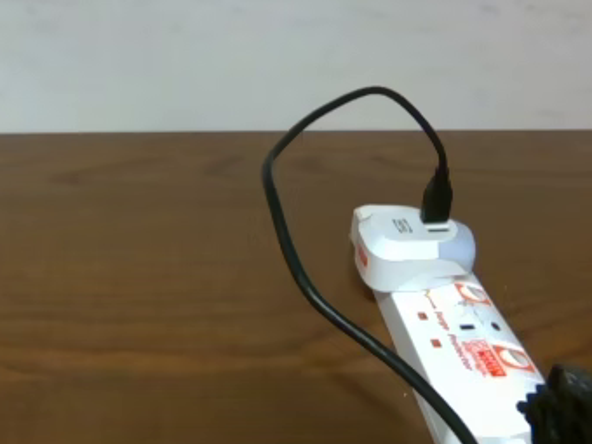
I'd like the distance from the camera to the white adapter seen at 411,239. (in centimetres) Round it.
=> 35
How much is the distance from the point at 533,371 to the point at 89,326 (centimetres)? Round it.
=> 25
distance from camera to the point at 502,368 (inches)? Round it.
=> 12
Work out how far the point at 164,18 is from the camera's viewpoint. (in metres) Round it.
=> 0.55
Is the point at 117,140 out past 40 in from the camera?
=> No.
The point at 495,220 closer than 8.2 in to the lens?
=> No.
